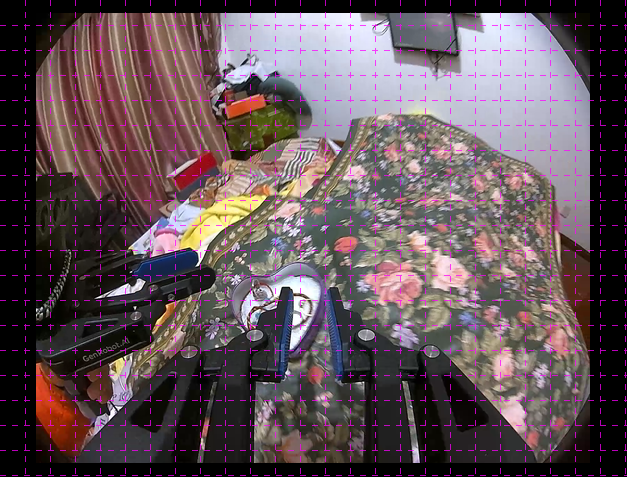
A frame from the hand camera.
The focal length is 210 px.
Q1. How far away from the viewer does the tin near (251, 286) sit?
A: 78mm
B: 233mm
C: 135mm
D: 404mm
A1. B

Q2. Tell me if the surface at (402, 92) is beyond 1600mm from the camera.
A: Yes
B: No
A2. B

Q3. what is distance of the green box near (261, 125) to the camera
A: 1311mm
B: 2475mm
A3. A

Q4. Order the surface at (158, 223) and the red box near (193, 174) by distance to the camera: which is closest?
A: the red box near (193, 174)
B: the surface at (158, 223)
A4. B

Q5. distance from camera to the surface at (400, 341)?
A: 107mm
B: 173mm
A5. B

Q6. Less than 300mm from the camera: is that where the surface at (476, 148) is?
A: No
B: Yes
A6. A

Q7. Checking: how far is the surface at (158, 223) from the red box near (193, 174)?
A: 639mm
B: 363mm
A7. B

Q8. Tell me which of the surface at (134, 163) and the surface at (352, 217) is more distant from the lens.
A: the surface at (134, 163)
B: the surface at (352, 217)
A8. A

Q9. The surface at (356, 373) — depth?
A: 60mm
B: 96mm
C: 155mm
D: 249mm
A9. A

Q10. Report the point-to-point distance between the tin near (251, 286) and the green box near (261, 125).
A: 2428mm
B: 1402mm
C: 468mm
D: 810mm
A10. B

